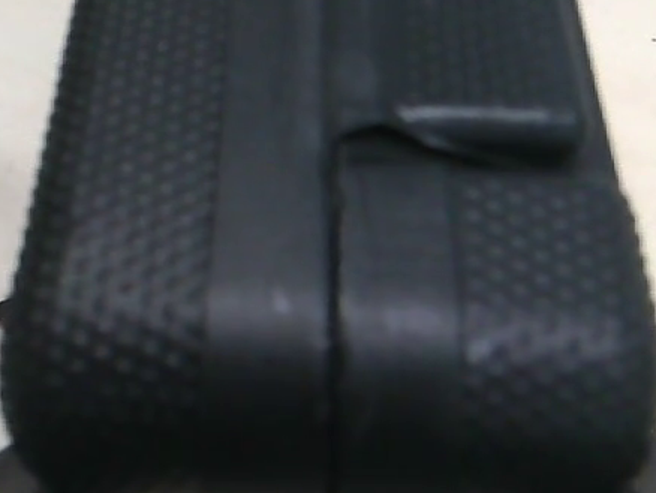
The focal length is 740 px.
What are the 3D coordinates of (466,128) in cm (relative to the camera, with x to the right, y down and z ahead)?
(1.2, -1.0, 6.3)

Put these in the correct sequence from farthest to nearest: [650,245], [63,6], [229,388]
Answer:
[63,6] → [650,245] → [229,388]

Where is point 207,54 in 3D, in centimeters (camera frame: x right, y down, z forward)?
(-1.1, -1.7, 6.5)

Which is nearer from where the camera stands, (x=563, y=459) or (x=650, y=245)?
(x=563, y=459)

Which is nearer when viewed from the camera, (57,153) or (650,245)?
(57,153)

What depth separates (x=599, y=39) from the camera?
377 millimetres

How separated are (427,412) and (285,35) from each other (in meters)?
0.04

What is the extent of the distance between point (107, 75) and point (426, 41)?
2.8 centimetres

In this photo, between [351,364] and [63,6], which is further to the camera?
[63,6]

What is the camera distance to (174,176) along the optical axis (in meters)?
0.06

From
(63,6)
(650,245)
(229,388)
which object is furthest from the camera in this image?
(63,6)

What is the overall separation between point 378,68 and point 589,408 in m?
0.03

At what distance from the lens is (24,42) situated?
360 mm

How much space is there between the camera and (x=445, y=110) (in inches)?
2.48

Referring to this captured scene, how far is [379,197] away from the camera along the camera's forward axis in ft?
0.20

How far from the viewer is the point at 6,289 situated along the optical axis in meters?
0.29

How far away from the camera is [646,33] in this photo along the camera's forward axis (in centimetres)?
38.0

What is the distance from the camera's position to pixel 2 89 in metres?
0.34

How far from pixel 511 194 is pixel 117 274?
3.3 centimetres

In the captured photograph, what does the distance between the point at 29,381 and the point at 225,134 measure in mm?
25

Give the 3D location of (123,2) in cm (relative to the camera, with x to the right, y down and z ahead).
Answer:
(-1.9, -2.2, 6.7)

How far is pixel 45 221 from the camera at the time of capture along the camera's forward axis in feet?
0.19
